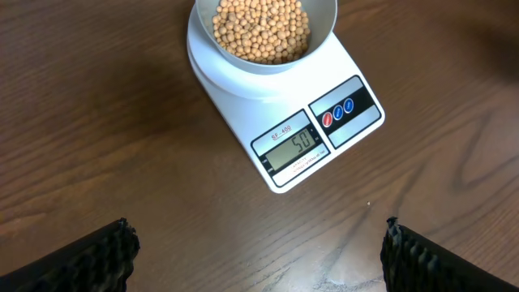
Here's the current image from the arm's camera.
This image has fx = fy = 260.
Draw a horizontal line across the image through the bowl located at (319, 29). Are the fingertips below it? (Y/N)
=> Y
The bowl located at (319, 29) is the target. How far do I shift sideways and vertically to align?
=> 54 millimetres to the right and 62 millimetres up
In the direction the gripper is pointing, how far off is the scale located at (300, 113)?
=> 190 millimetres
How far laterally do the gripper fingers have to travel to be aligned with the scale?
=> 40 millimetres to the right
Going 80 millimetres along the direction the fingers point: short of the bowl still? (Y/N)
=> Y
